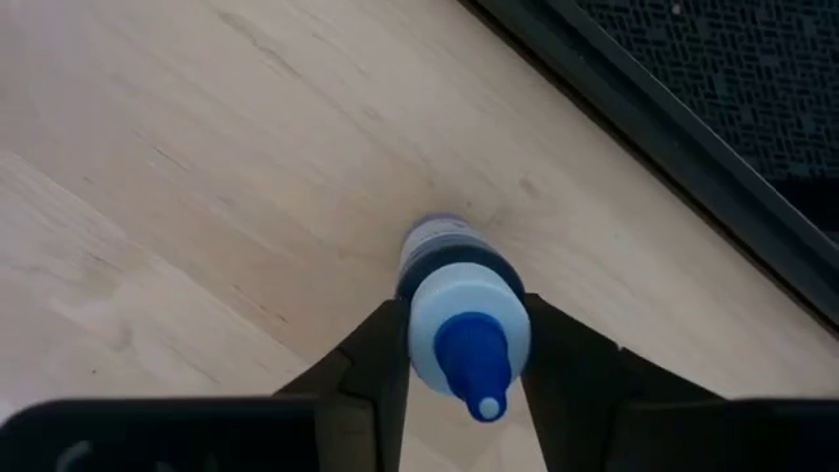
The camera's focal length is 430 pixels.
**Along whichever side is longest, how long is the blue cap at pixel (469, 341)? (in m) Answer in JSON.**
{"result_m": 0.022}

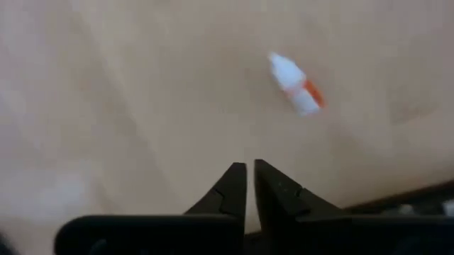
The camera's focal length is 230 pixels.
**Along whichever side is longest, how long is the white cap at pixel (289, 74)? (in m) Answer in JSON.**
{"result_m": 0.026}

